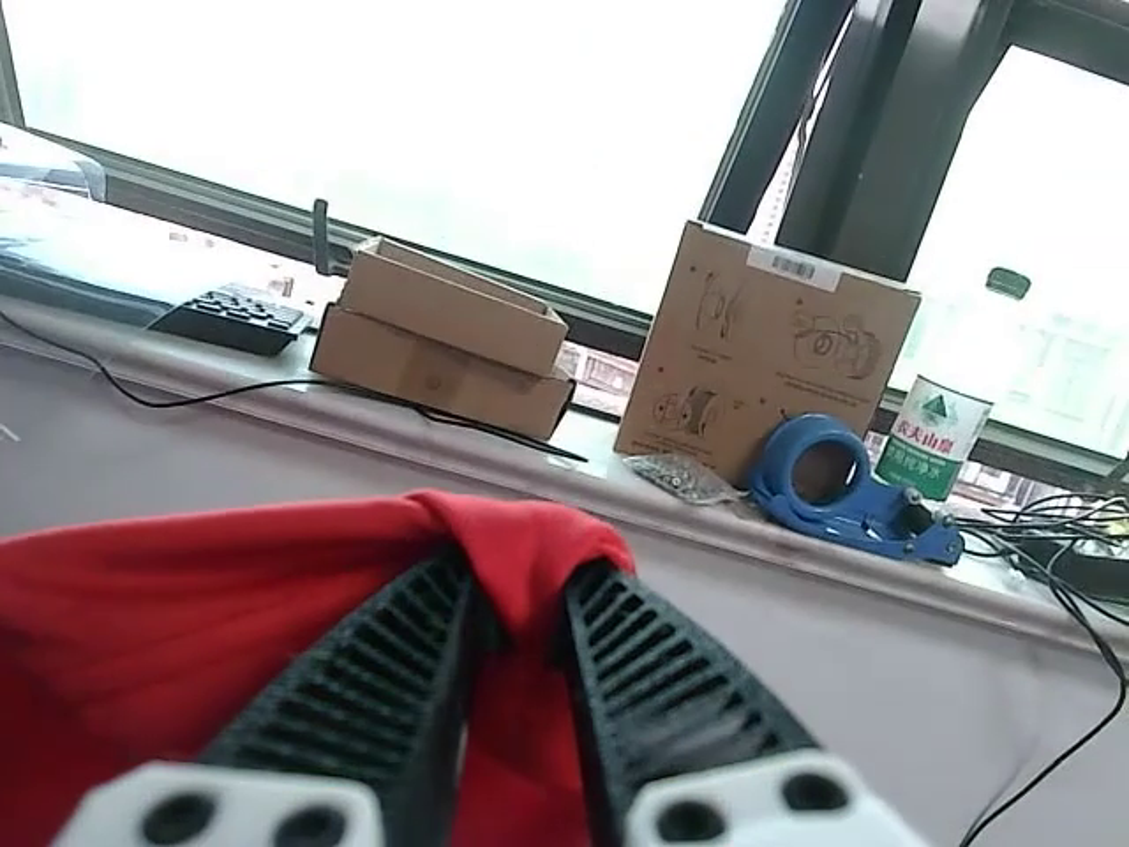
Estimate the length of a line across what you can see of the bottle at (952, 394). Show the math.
True span ≈ 19.2 cm
Opposite edges: (910, 486), (1011, 270)
Span in pixels = sqrt((1011 - 910)^2 + (486 - 270)^2) = 238 px
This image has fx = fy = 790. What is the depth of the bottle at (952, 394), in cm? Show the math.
Depth = focal length * true span / span in pixels = 790 * 19.2 / 238 = 63.7 cm
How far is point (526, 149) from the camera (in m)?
0.993
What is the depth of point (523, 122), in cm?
98.4
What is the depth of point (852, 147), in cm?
76.5
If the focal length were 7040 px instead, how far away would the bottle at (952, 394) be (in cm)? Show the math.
Depth = focal length * true span / span in pixels = 7040 * 19.2 / 238 = 567.9 cm
